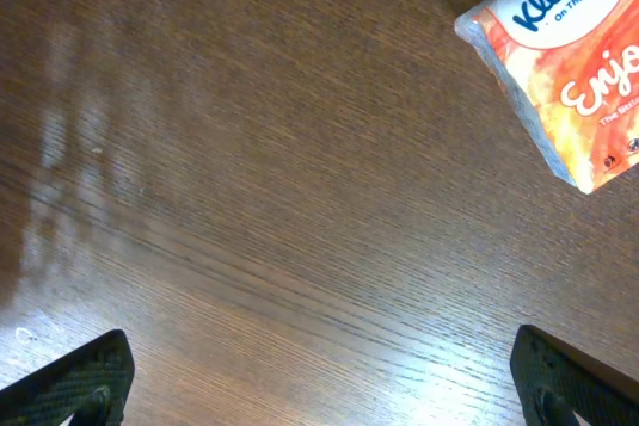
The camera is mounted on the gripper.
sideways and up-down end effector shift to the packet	0.083 m to the right, then 0.062 m up.
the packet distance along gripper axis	0.054 m.
